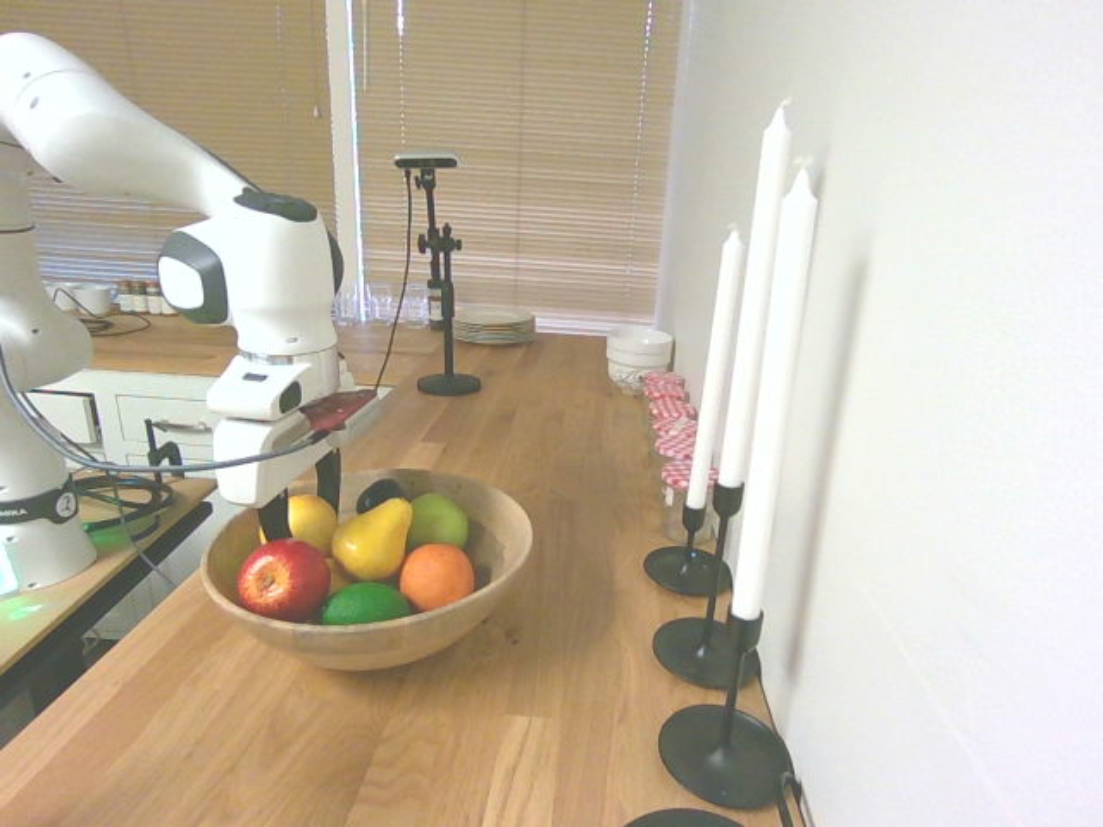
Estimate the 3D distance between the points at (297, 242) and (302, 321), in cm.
6.8
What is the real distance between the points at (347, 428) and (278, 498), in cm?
12.5
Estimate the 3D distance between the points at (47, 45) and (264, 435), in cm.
49.1
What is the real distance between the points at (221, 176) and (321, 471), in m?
0.334
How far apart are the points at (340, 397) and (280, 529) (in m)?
0.151
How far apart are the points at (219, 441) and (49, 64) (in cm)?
43.9
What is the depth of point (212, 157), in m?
0.734
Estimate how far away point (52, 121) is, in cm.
65.3
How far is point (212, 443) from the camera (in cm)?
57.3
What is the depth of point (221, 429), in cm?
57.2
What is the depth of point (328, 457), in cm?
71.8
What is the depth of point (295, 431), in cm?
63.6
